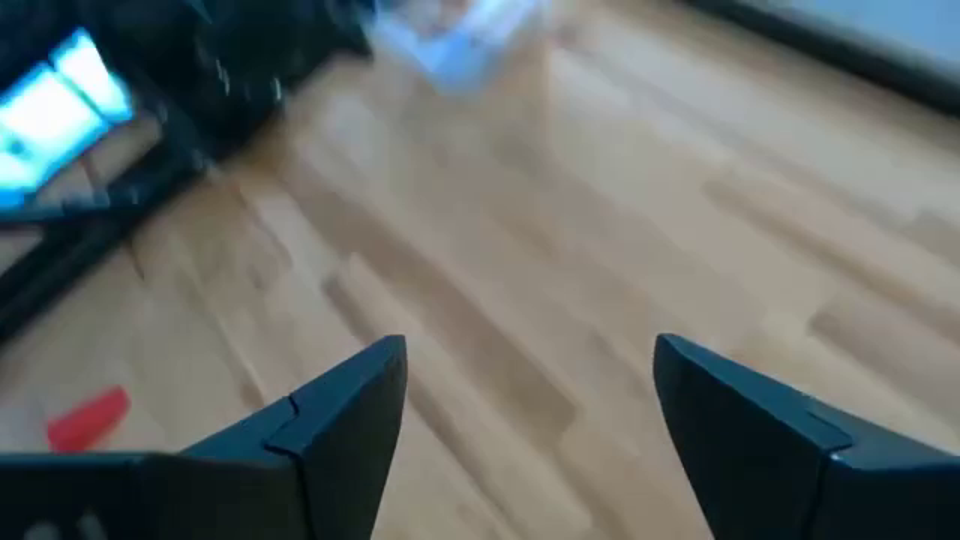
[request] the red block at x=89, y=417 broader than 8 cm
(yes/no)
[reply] no
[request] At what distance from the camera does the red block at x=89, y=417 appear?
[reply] 41.4 cm
